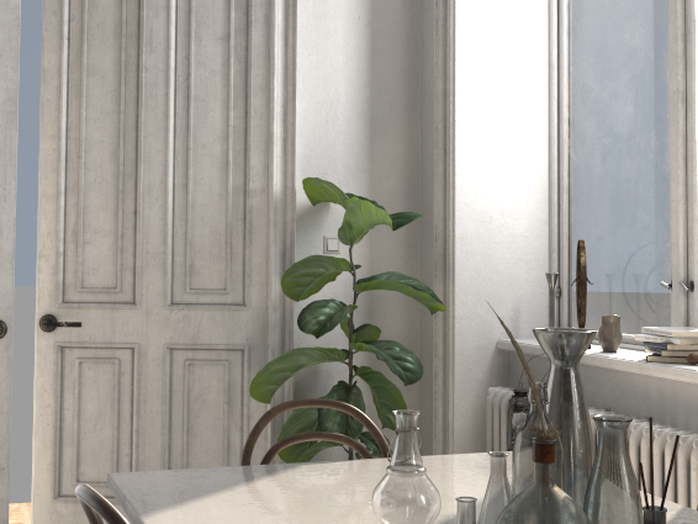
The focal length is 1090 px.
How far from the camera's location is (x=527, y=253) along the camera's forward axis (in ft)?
15.8

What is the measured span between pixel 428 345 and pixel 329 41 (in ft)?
4.73

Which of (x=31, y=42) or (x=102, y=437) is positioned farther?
(x=31, y=42)

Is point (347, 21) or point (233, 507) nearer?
point (233, 507)

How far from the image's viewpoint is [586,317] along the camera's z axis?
467 cm

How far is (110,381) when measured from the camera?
487 centimetres

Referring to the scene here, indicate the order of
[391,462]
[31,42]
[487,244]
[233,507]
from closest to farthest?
[391,462] < [233,507] < [487,244] < [31,42]

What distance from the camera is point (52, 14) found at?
4852mm

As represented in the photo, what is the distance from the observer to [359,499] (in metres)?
2.34

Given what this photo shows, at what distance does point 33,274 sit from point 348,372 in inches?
1638

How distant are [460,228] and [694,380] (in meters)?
1.43

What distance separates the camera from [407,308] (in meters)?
5.02

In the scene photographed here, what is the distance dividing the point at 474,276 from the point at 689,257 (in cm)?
102

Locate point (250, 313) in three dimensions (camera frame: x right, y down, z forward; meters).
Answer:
(-0.43, 0.23, 4.81)

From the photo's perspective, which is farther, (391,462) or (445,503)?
(445,503)

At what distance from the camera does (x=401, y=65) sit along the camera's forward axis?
197 inches

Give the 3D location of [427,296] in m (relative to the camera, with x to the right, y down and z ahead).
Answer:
(0.32, 0.14, 4.53)

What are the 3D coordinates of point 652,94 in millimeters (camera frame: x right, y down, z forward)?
(1174, -649, 4222)

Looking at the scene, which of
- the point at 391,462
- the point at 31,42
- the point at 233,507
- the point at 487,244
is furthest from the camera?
the point at 31,42

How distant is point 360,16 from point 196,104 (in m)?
0.85

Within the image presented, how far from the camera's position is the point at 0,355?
4429 millimetres

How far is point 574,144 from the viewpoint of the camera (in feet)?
15.6

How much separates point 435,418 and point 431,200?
963mm
